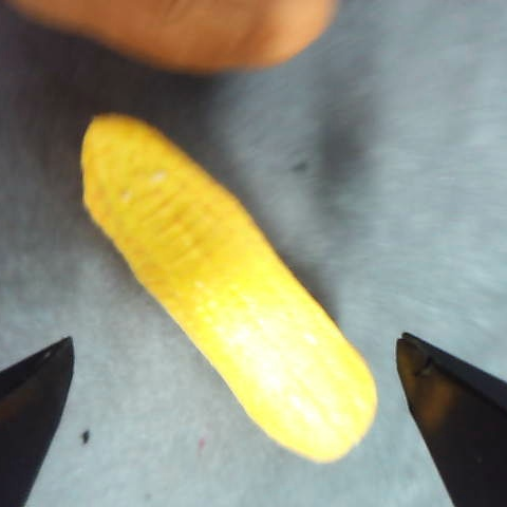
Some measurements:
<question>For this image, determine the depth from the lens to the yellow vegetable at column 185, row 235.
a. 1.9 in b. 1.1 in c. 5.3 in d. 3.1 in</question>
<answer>c.</answer>
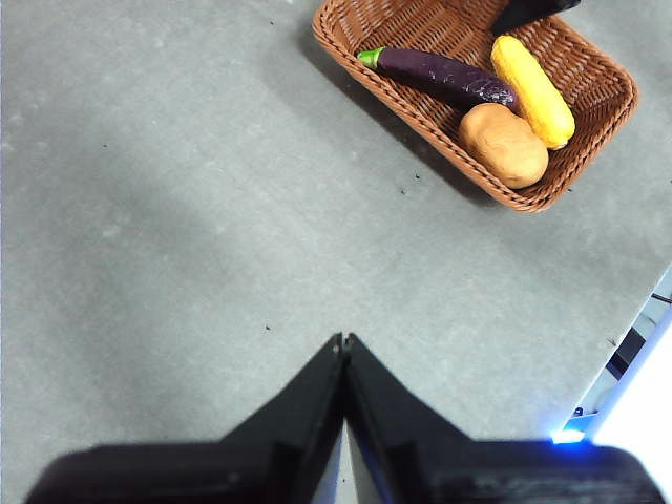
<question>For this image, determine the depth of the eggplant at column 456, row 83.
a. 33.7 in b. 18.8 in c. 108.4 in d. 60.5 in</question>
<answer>b.</answer>
